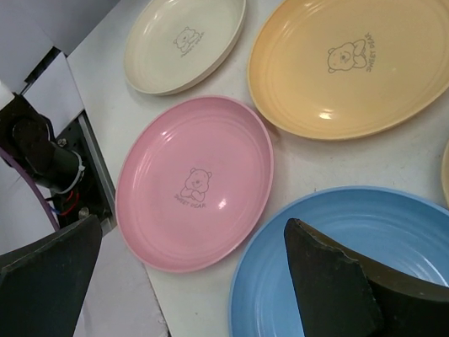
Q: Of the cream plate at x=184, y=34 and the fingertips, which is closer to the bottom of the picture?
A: the fingertips
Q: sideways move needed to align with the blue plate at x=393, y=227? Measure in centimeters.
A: right: 15.3
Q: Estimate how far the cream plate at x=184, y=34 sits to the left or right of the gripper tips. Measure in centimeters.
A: left: 2.7
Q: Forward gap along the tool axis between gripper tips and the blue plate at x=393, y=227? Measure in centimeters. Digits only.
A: 5.9
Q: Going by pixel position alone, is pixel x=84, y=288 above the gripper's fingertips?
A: no
